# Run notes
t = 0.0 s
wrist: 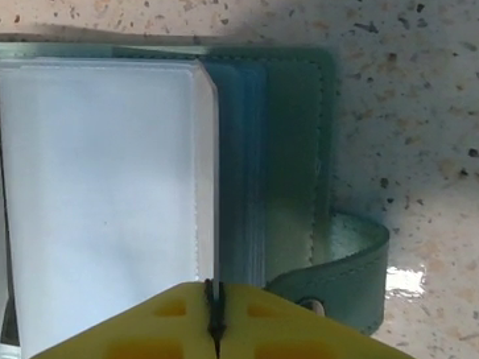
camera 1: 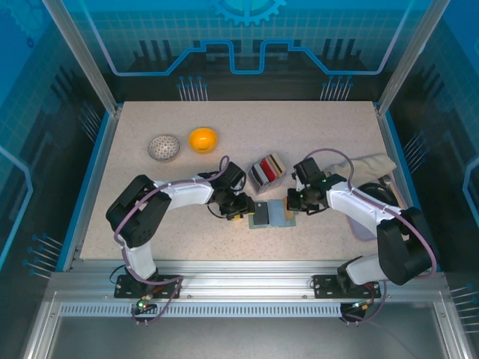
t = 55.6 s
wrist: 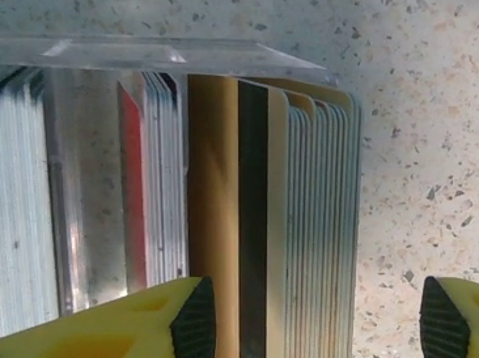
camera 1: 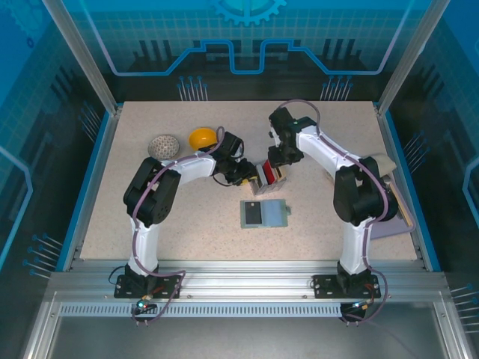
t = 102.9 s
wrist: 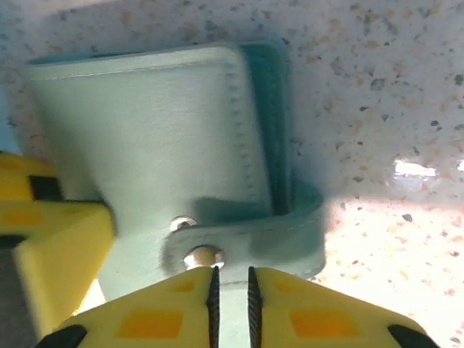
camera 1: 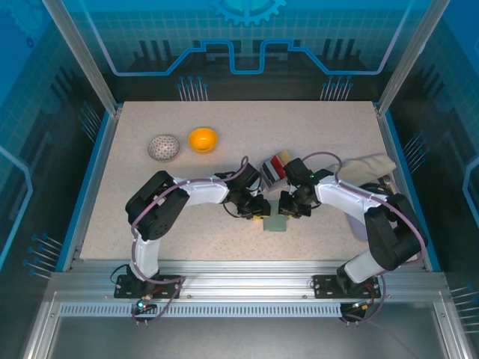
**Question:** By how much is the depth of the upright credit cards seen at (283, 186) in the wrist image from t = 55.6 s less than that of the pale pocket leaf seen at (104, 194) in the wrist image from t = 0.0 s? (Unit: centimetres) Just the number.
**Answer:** 4.2

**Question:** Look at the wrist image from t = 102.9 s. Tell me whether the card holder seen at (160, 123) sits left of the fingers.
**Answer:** Yes.

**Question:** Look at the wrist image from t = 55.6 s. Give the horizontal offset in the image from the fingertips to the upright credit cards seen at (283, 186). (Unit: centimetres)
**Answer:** 0.7 to the left

